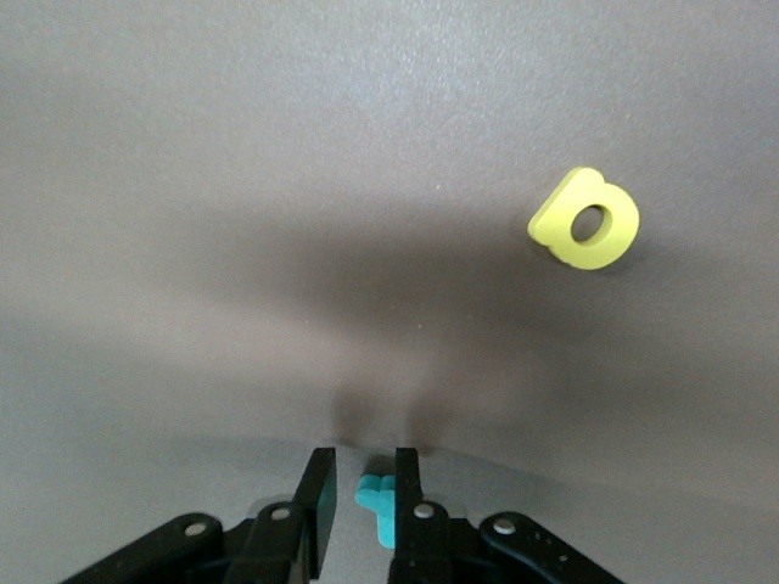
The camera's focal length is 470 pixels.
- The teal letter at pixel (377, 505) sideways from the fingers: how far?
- 0.5 cm to the right.
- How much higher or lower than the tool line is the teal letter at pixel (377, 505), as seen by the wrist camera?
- 0.5 cm down.
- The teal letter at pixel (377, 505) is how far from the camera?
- About 15.3 cm.
